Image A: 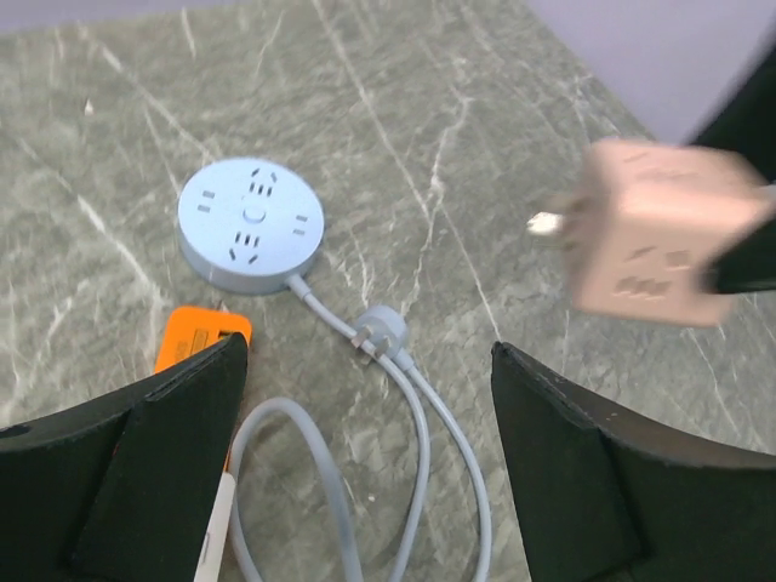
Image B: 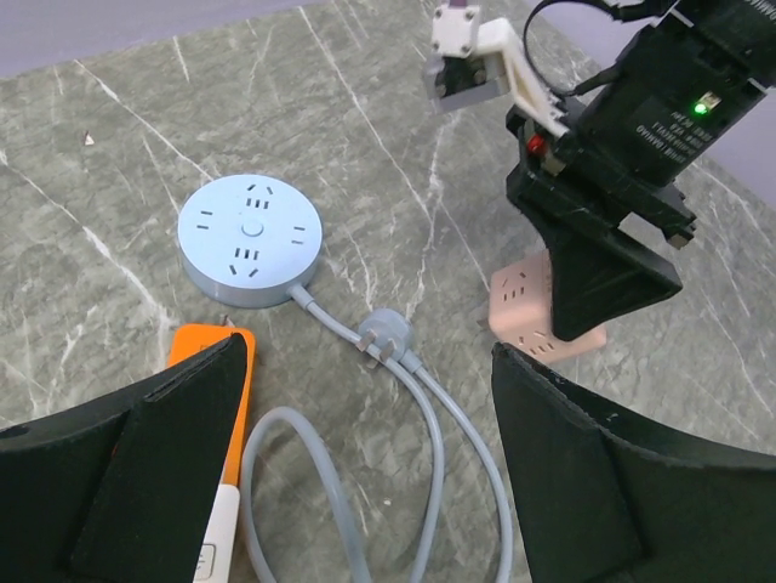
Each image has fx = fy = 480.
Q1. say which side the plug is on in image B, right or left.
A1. Right.

